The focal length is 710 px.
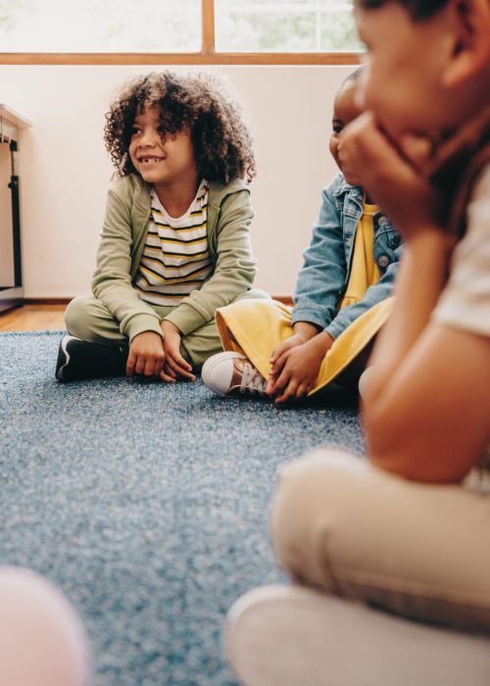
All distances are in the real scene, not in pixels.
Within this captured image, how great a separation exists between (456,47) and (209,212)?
1.10 metres

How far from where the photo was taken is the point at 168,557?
0.56m

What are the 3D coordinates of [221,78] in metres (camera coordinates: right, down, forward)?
(-0.06, -0.67, 1.79)

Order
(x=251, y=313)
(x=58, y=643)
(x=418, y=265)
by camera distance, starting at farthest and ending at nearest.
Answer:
(x=251, y=313) → (x=418, y=265) → (x=58, y=643)

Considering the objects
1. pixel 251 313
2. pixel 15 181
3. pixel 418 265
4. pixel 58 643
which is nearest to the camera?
pixel 58 643

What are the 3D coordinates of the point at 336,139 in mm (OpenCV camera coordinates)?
(144, -320, 1119)

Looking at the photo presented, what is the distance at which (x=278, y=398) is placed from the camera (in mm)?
1065

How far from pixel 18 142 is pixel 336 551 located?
2.36 meters

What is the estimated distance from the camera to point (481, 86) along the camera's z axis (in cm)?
36

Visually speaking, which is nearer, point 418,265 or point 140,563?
point 418,265

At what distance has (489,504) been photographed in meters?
0.38

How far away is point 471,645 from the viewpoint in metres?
0.36

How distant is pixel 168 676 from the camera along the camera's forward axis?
42 centimetres

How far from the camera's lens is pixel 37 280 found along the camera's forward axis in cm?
253

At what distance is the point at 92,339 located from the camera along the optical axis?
4.39 ft

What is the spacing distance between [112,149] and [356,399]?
89 cm

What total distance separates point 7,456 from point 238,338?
440mm

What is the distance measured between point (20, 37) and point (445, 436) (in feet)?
8.29

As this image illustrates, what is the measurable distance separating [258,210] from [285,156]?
0.69ft

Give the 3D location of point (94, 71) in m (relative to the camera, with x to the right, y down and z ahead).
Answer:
(-0.51, -0.93, 2.43)

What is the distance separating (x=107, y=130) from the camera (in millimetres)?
1609

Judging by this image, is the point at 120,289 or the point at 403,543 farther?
the point at 120,289

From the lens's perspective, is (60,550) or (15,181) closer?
(60,550)
